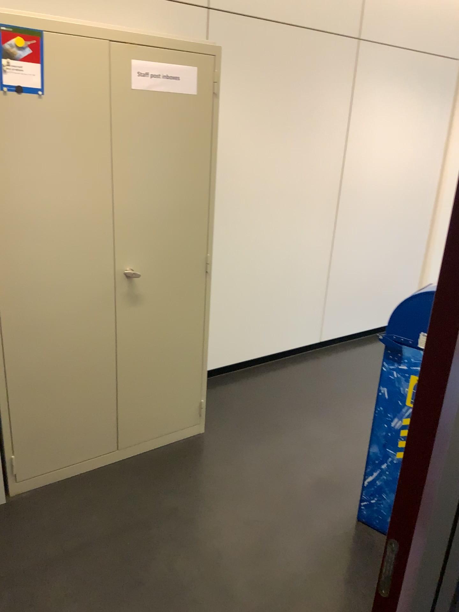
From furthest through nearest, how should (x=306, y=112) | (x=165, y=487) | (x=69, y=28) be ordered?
(x=306, y=112) > (x=165, y=487) > (x=69, y=28)

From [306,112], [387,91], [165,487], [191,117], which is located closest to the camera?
[191,117]

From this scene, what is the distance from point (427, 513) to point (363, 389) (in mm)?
2476

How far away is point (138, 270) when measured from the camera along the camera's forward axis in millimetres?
2238

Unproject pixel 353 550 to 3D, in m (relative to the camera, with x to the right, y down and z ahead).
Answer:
(0.50, 1.00, 2.04)

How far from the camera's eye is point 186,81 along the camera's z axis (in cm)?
209

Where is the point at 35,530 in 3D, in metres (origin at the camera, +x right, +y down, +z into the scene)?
(-0.77, 0.93, 2.05)

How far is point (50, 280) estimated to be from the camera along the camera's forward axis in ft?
6.66

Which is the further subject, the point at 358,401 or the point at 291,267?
the point at 291,267

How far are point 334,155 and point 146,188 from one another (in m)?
1.69

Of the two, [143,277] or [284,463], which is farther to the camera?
[284,463]

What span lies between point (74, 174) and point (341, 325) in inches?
101

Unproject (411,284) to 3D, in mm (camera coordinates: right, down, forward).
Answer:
(1541, -125, 4301)

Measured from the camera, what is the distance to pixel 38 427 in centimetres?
220

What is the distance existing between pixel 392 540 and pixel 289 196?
2510mm

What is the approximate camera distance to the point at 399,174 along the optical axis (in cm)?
380

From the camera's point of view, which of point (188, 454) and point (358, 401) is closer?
point (188, 454)

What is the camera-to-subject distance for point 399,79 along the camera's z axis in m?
3.48

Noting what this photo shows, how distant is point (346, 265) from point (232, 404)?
4.64 ft

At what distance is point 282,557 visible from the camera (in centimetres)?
198

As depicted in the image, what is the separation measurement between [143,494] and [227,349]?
125 centimetres

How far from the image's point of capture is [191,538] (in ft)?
6.72

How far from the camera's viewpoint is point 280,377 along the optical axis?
342cm
